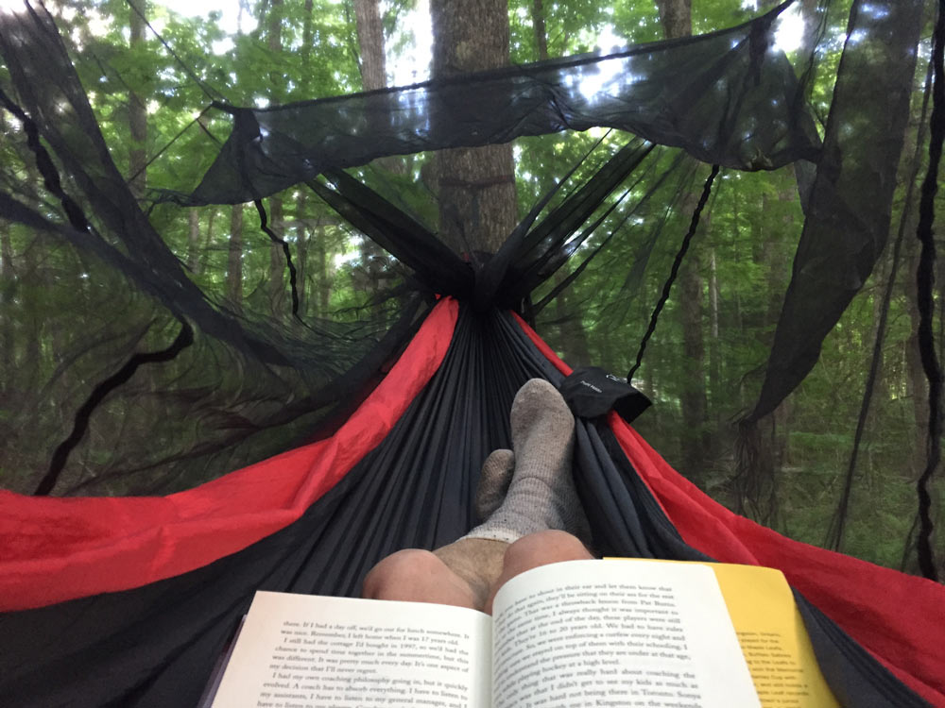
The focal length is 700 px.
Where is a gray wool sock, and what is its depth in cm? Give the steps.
Pixel: (538, 471)
Edge pixels: (532, 531), (547, 382)
Apparent size = √((547 - 532)² + (531 - 382)²) = 150 px
Actual size ≈ 27.0 cm
Depth = focal length · actual size / apparent size = 700 · 27.0 / 150 = 126.0 cm
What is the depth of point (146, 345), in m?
1.016
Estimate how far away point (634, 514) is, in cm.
97.0
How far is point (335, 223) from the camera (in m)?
1.511
